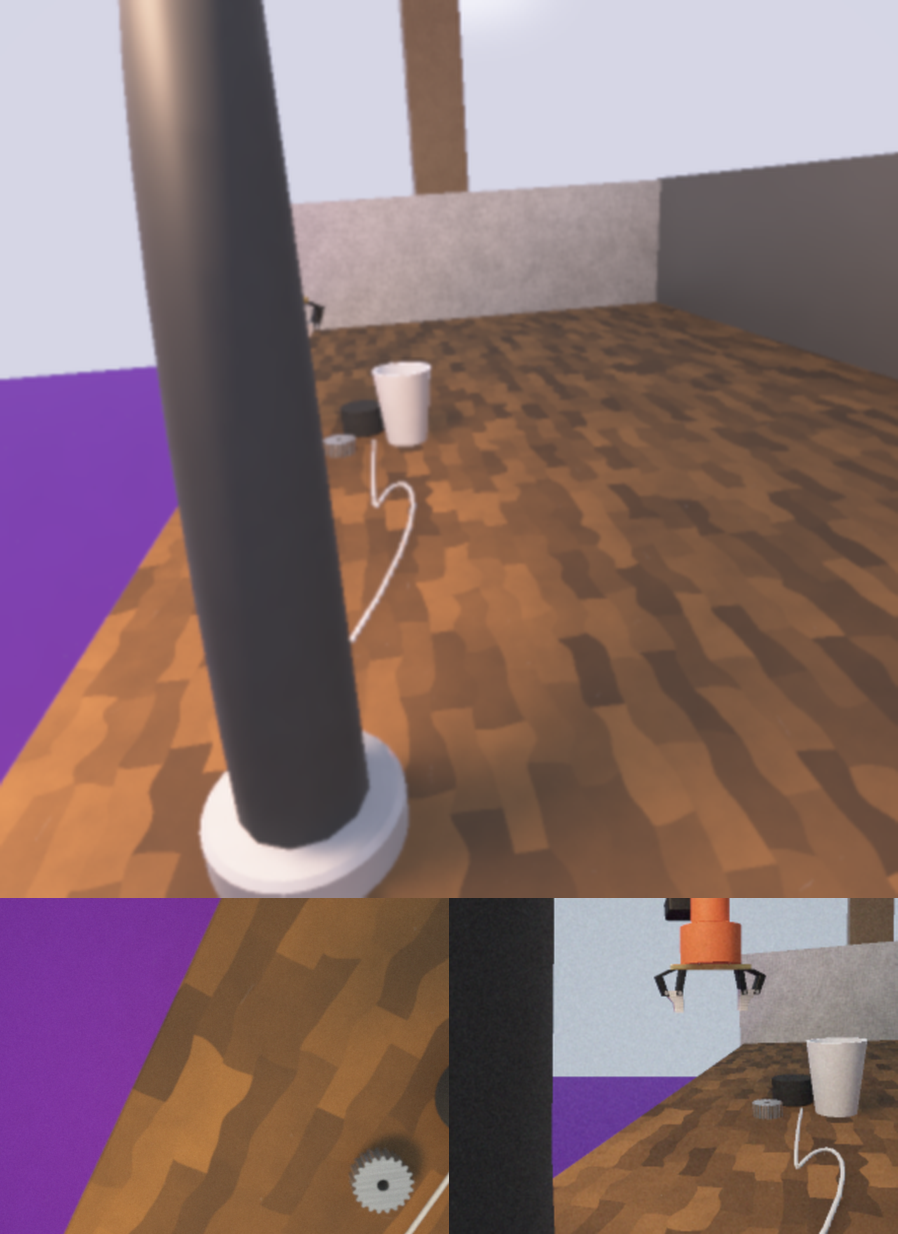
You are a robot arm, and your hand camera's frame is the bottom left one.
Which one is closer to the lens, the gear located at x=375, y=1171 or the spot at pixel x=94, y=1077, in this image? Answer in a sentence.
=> Of the spot at pixel x=94, y=1077 and the gear located at x=375, y=1171, the one nearer the lens is the gear located at x=375, y=1171.
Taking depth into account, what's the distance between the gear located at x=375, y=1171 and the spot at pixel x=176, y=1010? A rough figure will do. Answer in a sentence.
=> Measured point to point, the gear located at x=375, y=1171 and the spot at pixel x=176, y=1010 are 15 cm apart.
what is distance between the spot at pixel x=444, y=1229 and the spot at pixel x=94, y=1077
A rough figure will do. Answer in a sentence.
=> The distance from the spot at pixel x=444, y=1229 to the spot at pixel x=94, y=1077 is 93 cm.
